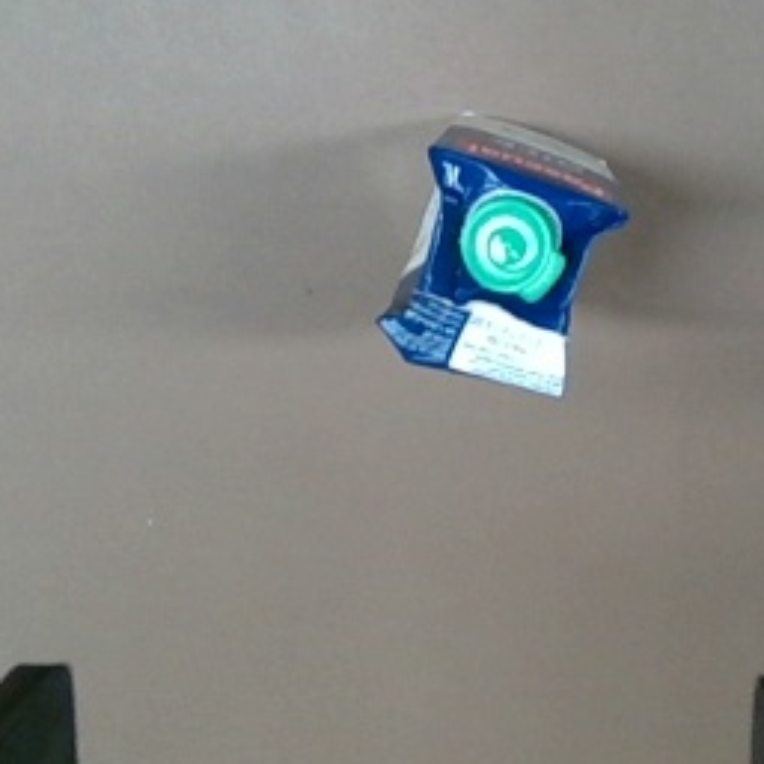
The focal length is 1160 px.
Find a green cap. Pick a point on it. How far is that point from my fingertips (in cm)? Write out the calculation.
Where the fingertips would meet: at (415, 739), depth ≈ 16.4 cm
Green cap: at (509, 245), depth ≈ 37.4 cm
Ahead = object depth - fingertip depth = 37.4 - 16.4 = 21.0 cm
Right of the fingertips ≈ 1.7 cm
Down from the fingertips ≈ -8.1 cm
Total distance = √(ahead² + right² + down²) = √(21.0² + 1.7² + (-8.1)²) = 22.6 cm
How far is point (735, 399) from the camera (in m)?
0.589
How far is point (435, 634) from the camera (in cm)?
62.2
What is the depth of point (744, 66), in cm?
55.4
